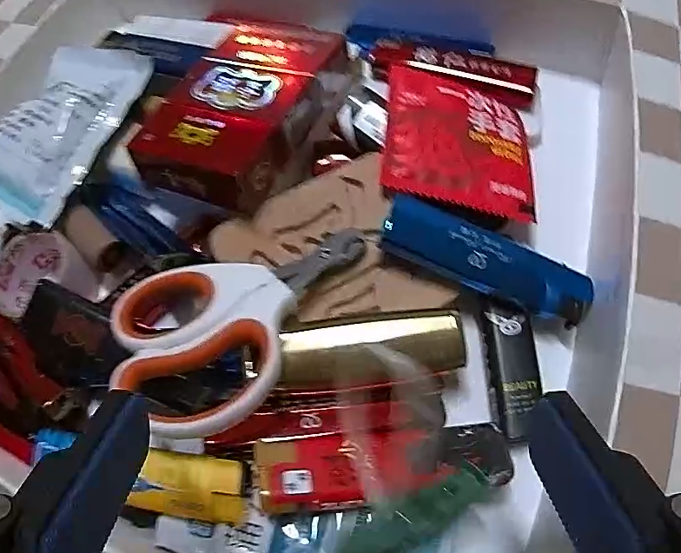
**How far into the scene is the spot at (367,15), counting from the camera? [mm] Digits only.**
256

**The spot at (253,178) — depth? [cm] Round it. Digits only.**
18

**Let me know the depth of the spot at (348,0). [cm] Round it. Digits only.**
25

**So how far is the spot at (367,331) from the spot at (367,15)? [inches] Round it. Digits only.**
7

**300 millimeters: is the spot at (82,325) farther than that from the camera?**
Nope.

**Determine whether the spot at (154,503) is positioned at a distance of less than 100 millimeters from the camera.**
Nope.

